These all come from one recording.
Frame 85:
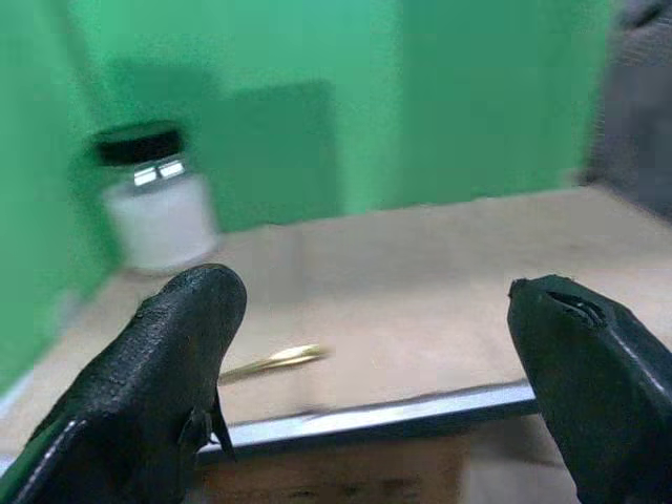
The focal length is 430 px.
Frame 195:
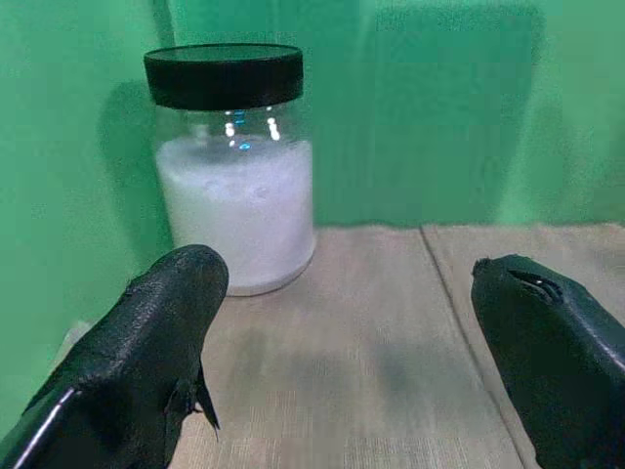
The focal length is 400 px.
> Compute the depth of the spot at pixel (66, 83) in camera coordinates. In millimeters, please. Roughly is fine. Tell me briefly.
The spot at pixel (66, 83) sits about 201 millimetres away.
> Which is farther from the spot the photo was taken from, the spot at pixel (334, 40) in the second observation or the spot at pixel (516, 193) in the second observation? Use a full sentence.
The spot at pixel (516, 193) in the second observation sits farther back.
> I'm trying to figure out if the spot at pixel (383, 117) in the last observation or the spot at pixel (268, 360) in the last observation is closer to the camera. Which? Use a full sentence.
The spot at pixel (268, 360) in the last observation sits closer.
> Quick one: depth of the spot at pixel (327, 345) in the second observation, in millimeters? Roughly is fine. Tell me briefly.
It's about 254 millimetres away.
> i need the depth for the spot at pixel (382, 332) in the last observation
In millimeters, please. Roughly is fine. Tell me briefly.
It's roughly 263 millimetres from the lens.
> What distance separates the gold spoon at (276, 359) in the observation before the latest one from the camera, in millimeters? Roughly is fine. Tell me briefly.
Approximately 336 millimetres.
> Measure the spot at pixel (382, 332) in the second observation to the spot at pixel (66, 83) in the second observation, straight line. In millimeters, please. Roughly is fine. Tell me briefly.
Best guess: 231 millimetres.
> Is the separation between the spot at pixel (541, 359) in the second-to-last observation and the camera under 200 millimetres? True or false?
True
